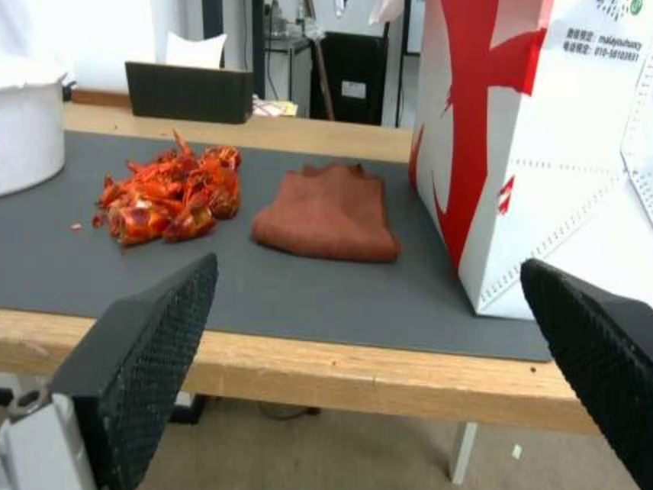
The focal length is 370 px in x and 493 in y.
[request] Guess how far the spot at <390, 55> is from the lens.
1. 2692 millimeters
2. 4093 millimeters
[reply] 1.
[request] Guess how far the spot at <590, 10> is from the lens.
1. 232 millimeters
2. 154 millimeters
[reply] 1.
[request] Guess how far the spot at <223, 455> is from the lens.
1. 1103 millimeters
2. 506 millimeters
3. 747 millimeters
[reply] 1.
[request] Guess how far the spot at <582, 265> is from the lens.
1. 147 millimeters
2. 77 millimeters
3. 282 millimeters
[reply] 3.
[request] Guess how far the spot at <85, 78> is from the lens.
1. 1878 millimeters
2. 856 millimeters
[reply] 2.
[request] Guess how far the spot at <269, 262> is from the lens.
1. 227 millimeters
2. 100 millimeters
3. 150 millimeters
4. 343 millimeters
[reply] 4.
